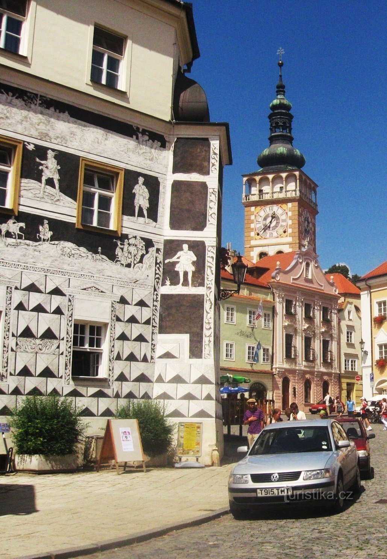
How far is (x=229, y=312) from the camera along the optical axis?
59.7 metres

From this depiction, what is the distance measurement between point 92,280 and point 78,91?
4788mm

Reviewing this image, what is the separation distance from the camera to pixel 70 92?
690 inches

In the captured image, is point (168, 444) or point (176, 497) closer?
point (176, 497)

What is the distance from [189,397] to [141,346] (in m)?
1.80

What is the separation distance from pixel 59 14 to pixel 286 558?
1468cm

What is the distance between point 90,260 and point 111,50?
5.83 meters

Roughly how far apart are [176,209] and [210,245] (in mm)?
1347

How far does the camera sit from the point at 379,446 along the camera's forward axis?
2519cm

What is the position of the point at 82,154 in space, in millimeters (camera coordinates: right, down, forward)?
(-2778, -3136, 17609)

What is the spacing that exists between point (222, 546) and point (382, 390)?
4213 centimetres

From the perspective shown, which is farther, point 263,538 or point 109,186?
point 109,186

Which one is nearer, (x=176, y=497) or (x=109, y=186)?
(x=176, y=497)

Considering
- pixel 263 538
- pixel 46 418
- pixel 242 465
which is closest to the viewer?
pixel 263 538

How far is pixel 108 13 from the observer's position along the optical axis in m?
18.6

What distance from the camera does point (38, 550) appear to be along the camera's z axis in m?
7.98

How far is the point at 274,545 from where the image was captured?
844 centimetres

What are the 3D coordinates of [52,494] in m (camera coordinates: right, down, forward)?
(-2.48, 3.77, 12.30)

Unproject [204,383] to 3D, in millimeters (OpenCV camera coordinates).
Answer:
(277, 2687, 18141)

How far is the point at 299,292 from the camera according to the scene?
220 ft

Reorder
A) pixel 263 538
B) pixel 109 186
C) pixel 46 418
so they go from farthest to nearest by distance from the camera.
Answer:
1. pixel 109 186
2. pixel 46 418
3. pixel 263 538

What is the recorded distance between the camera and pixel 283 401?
205 ft

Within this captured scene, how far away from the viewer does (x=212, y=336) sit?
727 inches
